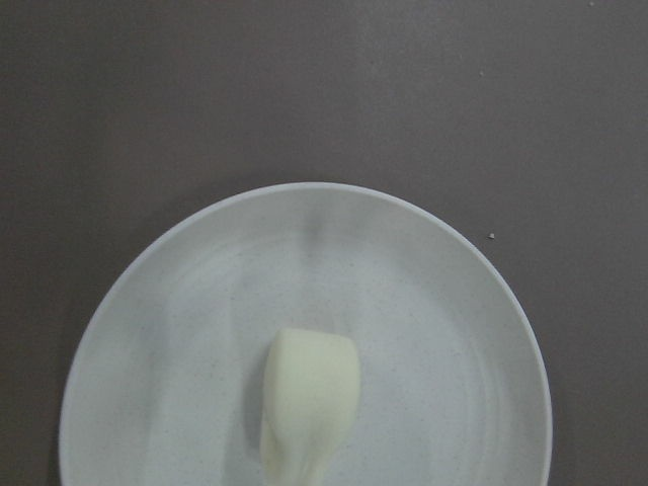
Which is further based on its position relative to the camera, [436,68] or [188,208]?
[436,68]

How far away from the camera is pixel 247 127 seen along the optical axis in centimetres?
23.0

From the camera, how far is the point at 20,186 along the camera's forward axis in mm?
208

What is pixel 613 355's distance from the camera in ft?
0.799

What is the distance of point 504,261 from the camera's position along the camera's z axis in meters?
0.241

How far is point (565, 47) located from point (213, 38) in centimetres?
19.6

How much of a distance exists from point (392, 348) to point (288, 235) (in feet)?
0.237

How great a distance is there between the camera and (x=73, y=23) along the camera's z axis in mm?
223

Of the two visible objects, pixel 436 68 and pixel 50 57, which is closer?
pixel 50 57

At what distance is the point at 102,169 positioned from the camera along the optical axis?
21.5 cm

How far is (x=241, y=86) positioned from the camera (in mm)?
232

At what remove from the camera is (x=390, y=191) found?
0.776ft

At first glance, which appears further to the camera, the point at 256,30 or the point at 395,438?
the point at 256,30

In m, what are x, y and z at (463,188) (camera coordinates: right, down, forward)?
(0.072, -0.029, 0.244)

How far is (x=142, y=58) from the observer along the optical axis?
22.6cm

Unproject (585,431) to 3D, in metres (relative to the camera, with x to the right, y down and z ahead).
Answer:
(0.131, 0.093, 0.235)

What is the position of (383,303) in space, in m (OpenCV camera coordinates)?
(0.028, 0.027, 0.223)

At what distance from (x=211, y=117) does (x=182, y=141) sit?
0.018 m

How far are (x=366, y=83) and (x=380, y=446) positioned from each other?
6.98 inches

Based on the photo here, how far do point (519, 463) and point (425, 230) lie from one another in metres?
0.113

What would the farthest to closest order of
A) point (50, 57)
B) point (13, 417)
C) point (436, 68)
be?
point (436, 68)
point (50, 57)
point (13, 417)

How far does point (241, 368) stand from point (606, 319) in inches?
7.45

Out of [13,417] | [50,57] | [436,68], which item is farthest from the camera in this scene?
[436,68]
